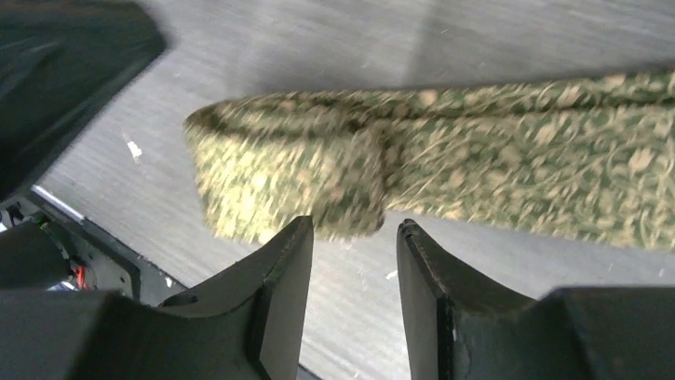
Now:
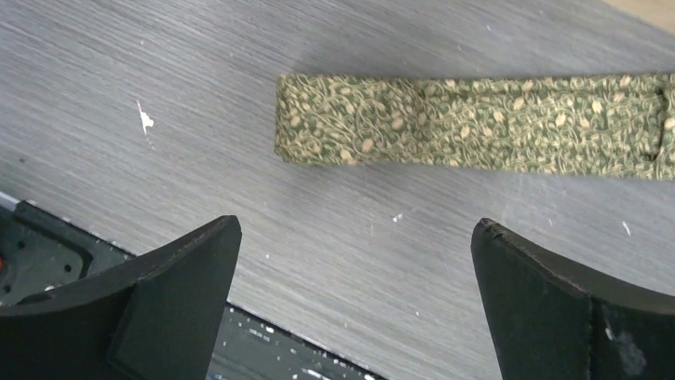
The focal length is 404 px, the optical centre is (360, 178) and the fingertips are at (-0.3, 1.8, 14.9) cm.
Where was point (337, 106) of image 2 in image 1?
[240, 181]
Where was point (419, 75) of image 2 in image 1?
[387, 83]
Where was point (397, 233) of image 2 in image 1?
[392, 292]
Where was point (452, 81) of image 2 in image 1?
[431, 95]
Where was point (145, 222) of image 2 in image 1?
[163, 245]
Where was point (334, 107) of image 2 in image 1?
[237, 183]
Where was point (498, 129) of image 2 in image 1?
[515, 176]
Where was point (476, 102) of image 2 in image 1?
[467, 134]
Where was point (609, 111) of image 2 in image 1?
out of view
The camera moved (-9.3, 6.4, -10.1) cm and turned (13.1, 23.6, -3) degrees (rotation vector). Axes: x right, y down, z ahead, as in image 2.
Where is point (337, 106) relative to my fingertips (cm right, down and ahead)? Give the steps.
In image 1: (240, 181)
Lens distortion: small
With the camera's turn undone = (240, 181) rotated by (-13.1, -23.6, 3) degrees = (8, 276)
Disparity in x = 8 - 337 = -329 px
Pixels from centre = 8 - 360 = -352 px
Depth = (focal length * move right - pixels from centre * move ahead) / disparity = (404 * (-9.3) - (-352) * (-10.1)) / (-329) = (-3757.2 - 3555.2) / (-329) = -7312.4 / (-329) = 22.2 cm
Right of the camera = (x - centre x) * depth / focal length = (337 - 360) * 22.2 / 404 = -1.3 cm
Down from the camera = (y - centre y) * depth / focal length = (106 - 178) * 22.2 / 404 = -4.0 cm
From the fingertips = (right, down, depth) - fingertips = (-1.3, -4.0, 22.2) - (-0.3, 1.8, 14.9) = (-1.0, -5.8, 7.3) cm
Between the fingers? no
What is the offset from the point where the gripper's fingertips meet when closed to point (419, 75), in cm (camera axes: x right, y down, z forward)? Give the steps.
In image 1: (387, 83)
Lens distortion: small
With the camera's turn undone = (387, 83) rotated by (-13.1, -23.6, 3) degrees = (218, 173)
Disparity in x = 218 - 419 = -201 px
Pixels from centre = 218 - 360 = -142 px
Depth = (focal length * move right - pixels from centre * move ahead) / disparity = (404 * (-9.3) - (-142) * (-10.1)) / (-201) = (-3757.2 - 1434.2) / (-201) = -5191.4 / (-201) = 25.8 cm
Right of the camera = (x - centre x) * depth / focal length = (419 - 360) * 25.8 / 404 = 3.8 cm
Down from the camera = (y - centre y) * depth / focal length = (75 - 178) * 25.8 / 404 = -6.6 cm
From the fingertips = (right, down, depth) - fingertips = (3.8, -6.6, 25.8) - (-0.3, 1.8, 14.9) = (4.1, -8.4, 10.9) cm
Between the fingers? no
